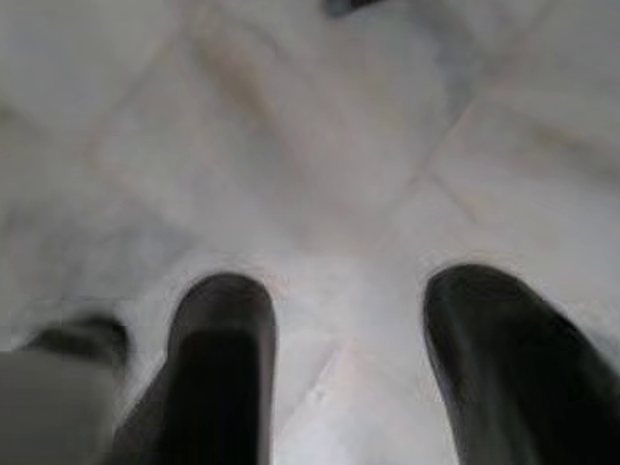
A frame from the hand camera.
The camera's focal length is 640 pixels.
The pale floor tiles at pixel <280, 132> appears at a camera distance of 0.633 m.
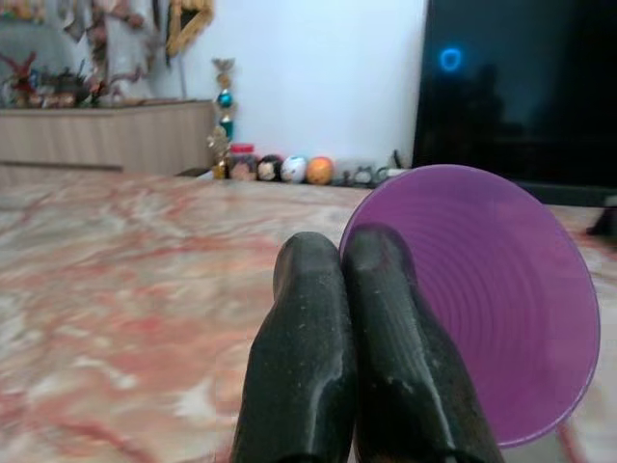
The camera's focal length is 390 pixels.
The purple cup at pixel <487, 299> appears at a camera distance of 0.127 m.
